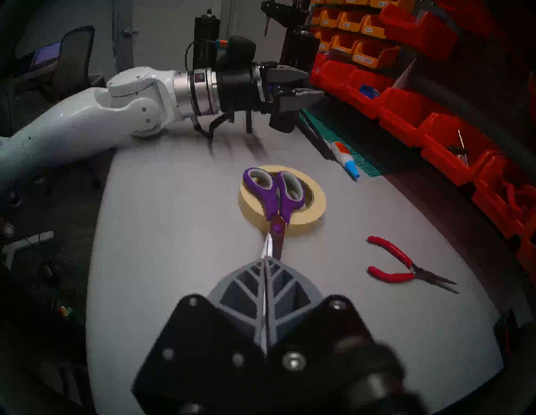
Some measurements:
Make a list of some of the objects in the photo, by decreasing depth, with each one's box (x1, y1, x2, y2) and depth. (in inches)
1. yellow plastic bin: [315, 29, 334, 52]; 23.2 in
2. yellow plastic bin: [319, 9, 342, 28]; 21.8 in
3. red plastic bin: [309, 52, 328, 86]; 20.1 in
4. green cutting mat: [302, 110, 382, 177]; 19.7 in
5. yellow plastic bin: [338, 11, 368, 33]; 19.1 in
6. red plastic bin: [319, 61, 356, 98]; 19.0 in
7. yellow plastic bin: [352, 41, 401, 69]; 18.7 in
8. yellow plastic bin: [361, 15, 386, 39]; 16.3 in
9. red plastic bin: [341, 69, 394, 119]; 16.0 in
10. red plastic bin: [378, 88, 449, 147]; 14.5 in
11. red plastic bin: [419, 113, 500, 186]; 11.3 in
12. masking tape roll: [238, 165, 326, 237]; 9.3 in

